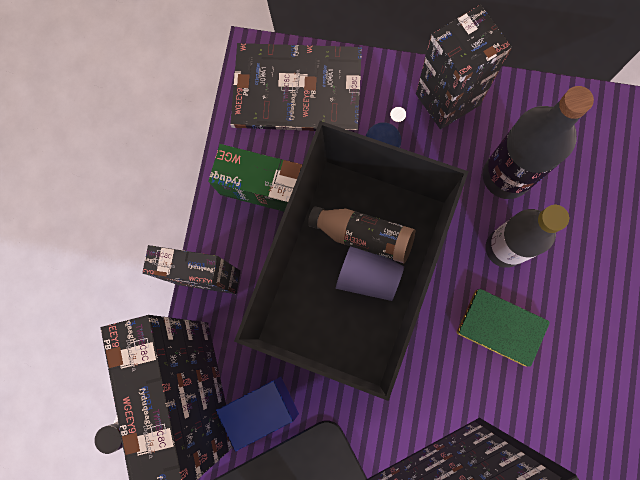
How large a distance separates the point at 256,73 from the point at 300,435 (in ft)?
1.825

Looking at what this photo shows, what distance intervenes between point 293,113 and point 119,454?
1.043 meters

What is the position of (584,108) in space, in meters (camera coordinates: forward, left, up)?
(0.650, -0.277, 0.138)

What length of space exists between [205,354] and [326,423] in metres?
0.201

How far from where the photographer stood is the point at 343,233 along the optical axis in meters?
0.846

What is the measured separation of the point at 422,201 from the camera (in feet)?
3.102

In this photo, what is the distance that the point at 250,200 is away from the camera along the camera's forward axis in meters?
0.939

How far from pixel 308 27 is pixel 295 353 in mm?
773

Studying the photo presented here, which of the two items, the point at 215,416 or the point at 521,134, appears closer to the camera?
the point at 521,134

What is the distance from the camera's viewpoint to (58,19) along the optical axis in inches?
68.93

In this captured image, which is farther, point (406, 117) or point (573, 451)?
point (406, 117)

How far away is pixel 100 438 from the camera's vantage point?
68.9 centimetres

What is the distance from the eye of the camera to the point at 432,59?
83.0 cm

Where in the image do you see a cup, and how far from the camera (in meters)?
(369, 274), 0.862 meters

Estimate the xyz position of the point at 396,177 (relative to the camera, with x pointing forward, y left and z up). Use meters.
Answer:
(0.906, -0.112, 0.091)

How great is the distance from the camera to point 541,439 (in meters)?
0.885

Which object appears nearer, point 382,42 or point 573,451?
point 573,451

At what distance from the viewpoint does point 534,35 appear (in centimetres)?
122.6
